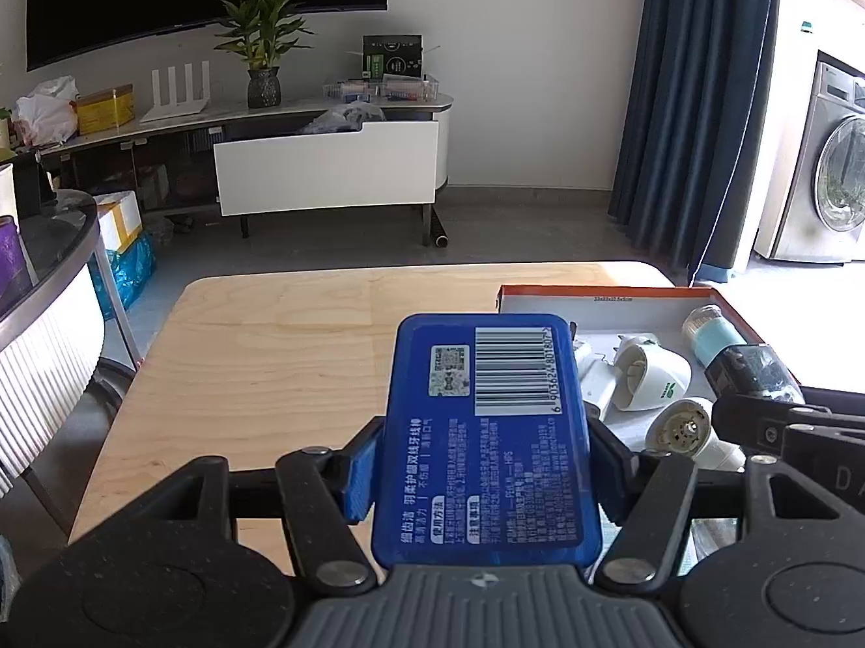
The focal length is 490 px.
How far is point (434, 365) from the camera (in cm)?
13.4
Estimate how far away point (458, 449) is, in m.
0.115
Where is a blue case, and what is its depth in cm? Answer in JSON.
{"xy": [484, 473], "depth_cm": 11.1}
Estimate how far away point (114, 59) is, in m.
1.079
